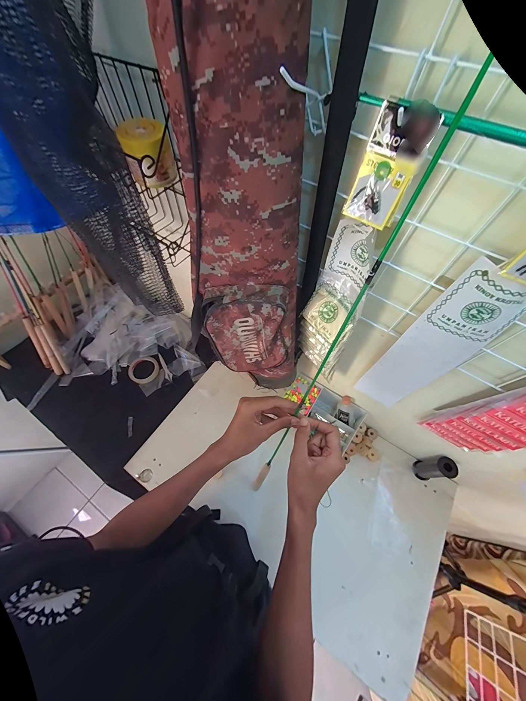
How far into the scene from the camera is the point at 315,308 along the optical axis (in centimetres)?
43.9

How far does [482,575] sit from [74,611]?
3.807 feet

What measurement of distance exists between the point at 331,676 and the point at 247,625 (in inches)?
46.64

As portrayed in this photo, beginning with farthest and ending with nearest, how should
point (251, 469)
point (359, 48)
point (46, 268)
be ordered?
point (46, 268), point (251, 469), point (359, 48)

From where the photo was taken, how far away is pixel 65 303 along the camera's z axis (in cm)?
83.9

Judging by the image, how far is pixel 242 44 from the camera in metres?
0.187

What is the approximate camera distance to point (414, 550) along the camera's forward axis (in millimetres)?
612

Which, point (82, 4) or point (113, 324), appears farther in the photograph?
point (113, 324)

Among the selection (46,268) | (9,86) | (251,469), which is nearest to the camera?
(9,86)

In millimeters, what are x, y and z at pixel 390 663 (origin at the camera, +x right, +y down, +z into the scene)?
(271, 667, 516)

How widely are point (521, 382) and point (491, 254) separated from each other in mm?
199

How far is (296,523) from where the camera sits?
0.322 m

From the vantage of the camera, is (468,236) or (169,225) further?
(169,225)

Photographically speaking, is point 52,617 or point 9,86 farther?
point 9,86

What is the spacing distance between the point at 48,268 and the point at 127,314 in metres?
0.274

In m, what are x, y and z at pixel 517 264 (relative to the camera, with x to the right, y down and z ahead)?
(0.248, -0.084, 0.236)

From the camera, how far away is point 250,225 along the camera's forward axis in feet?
0.975

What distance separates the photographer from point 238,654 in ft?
0.874

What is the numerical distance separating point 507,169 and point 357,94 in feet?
0.504

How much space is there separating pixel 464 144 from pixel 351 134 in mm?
104

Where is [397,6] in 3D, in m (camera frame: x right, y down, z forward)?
(0.105, -0.267, 0.188)

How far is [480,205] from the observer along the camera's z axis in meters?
0.249

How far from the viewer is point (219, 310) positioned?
1.298 ft
